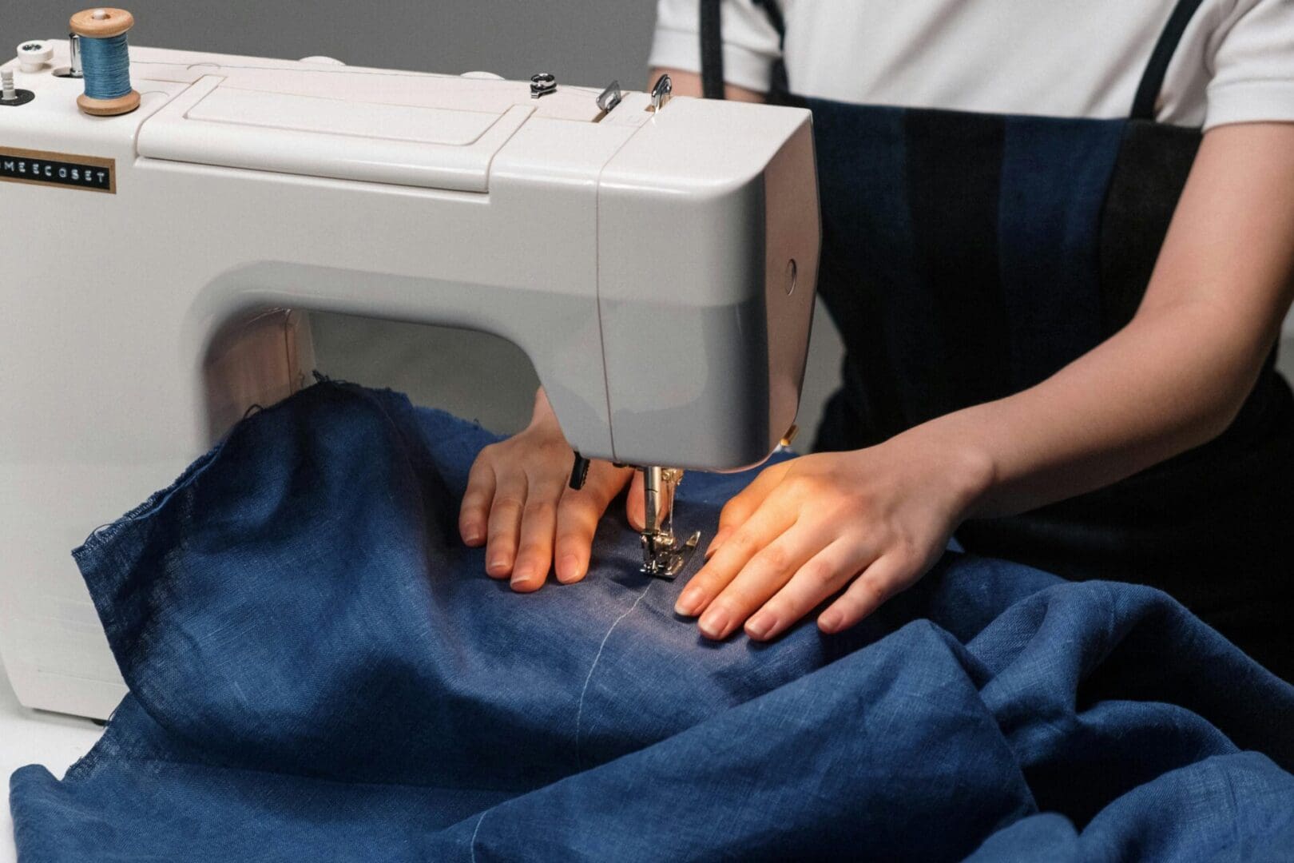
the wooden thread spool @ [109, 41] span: 5.0 cm.
